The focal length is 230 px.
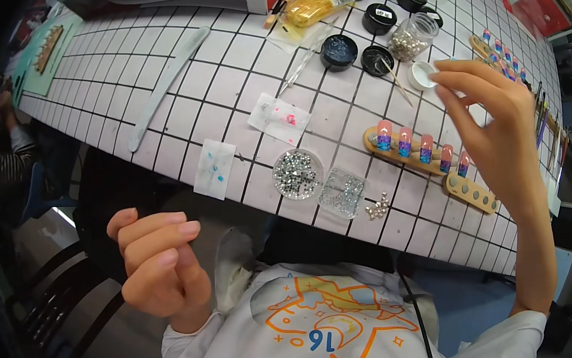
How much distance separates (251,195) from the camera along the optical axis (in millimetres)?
234

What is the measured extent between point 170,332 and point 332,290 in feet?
0.897

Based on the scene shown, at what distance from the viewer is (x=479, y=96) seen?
0.098m

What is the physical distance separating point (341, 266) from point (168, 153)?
15.48 inches

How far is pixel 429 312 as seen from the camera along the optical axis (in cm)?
38.9

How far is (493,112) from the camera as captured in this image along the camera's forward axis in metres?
0.090

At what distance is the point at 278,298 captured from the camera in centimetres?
29.8

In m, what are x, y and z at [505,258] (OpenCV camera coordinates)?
(0.368, 0.132, 0.232)

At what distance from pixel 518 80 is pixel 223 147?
0.431 meters

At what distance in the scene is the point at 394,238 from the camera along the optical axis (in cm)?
23.2

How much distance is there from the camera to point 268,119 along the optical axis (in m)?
0.230

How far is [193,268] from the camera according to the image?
12.6cm

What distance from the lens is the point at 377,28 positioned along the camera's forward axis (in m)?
0.215

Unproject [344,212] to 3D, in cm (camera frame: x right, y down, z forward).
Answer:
(6.1, 3.5, 23.2)

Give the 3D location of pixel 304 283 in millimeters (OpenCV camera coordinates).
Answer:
(26, 163, 329)

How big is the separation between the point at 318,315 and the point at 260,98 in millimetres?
274
